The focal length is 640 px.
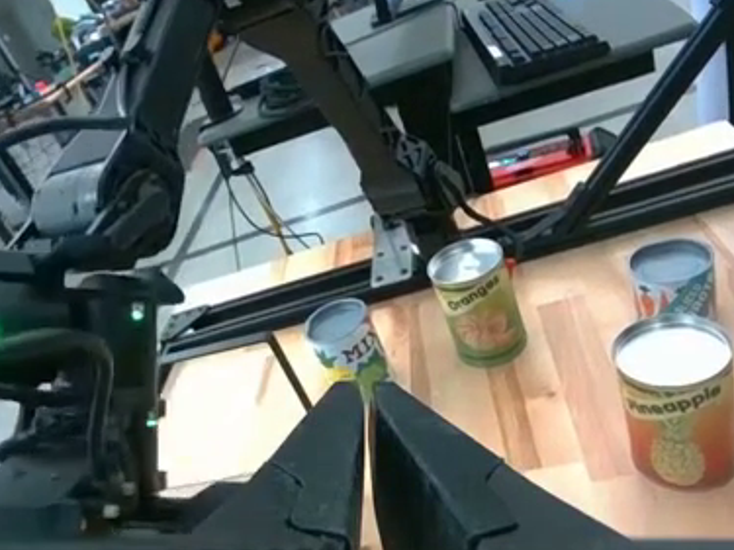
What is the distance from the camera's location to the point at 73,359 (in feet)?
0.975

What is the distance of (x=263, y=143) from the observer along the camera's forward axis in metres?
1.119

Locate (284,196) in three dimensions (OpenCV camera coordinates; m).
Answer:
(-0.443, -0.414, 3.357)

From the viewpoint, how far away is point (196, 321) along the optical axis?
83.4cm

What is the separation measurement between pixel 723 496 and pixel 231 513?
45.8cm

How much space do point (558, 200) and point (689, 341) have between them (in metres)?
0.404

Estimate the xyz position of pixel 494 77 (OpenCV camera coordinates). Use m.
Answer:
(0.199, -0.313, 1.040)

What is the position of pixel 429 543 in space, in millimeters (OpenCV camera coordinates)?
(7, 30, 70)

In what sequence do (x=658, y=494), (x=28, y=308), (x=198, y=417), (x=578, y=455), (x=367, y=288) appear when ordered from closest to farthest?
1. (x=28, y=308)
2. (x=658, y=494)
3. (x=578, y=455)
4. (x=198, y=417)
5. (x=367, y=288)

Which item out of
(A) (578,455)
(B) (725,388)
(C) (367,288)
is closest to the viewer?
(B) (725,388)

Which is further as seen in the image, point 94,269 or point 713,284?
point 713,284

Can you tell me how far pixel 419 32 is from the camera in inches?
45.16

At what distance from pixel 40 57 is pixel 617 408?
5.327m

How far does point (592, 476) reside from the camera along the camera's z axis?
0.471 meters

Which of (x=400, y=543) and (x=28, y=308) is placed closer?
(x=400, y=543)

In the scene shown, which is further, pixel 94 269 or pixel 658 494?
pixel 658 494

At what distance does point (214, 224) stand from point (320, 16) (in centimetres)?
317.8

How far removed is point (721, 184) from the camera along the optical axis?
68.8cm

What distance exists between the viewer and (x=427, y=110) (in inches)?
41.84

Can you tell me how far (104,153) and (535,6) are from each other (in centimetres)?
104.3

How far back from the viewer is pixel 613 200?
731mm

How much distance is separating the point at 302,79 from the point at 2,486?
396 mm

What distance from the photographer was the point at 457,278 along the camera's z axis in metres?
0.570
